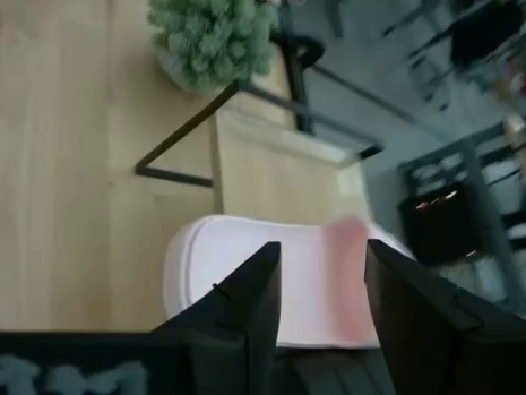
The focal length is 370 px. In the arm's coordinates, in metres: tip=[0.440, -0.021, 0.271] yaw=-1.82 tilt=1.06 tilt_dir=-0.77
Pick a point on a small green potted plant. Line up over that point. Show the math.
Small green potted plant: pixel (210, 28)
Going straight down, the gripper lands at: (67, 339)
Gap right in the image ≈ 0.028 m
Gap up in the image ≈ 0.291 m
Image right, in the arm's axes = (cos(yaw), sin(yaw)) = (cos(-1.82), sin(-1.82)) = (-0.247, -0.969)
Image up, in the arm's axes = (-sin(yaw), cos(yaw)) = (0.969, -0.247)
Move = gap right × image right + gap up × image up = 0.028 × (-0.247, -0.969) + 0.291 × (0.969, -0.247) = (0.275, -0.099) m
Target = tip + move = (0.440, -0.021) + (0.275, -0.099) = (0.715, -0.120) m
Distance to move = √(0.275² + (-0.099)²) = 0.292 m
Lined up before moving (within 0.02 m)? 0.292 ≥ 0.02, so no
